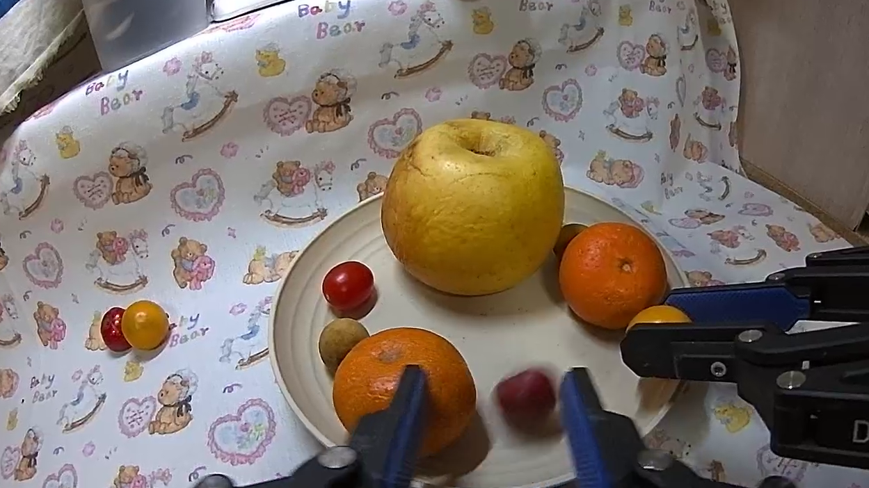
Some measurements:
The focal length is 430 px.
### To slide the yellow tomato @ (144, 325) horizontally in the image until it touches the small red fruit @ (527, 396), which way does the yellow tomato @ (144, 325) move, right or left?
right

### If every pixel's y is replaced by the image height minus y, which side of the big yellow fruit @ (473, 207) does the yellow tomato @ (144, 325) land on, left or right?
left

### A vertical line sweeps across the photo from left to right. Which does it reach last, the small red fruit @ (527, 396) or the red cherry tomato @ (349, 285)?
the small red fruit

